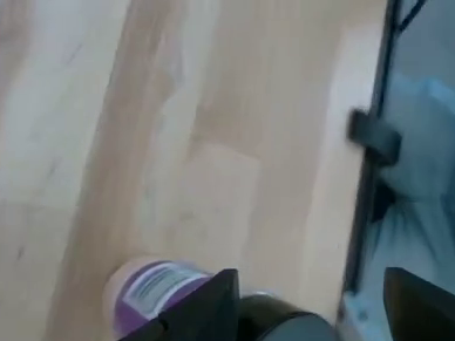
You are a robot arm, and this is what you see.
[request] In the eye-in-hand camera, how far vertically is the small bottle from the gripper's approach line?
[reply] down by 28 millimeters
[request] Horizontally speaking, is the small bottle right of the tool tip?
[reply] no
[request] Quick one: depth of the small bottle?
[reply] 164 millimeters
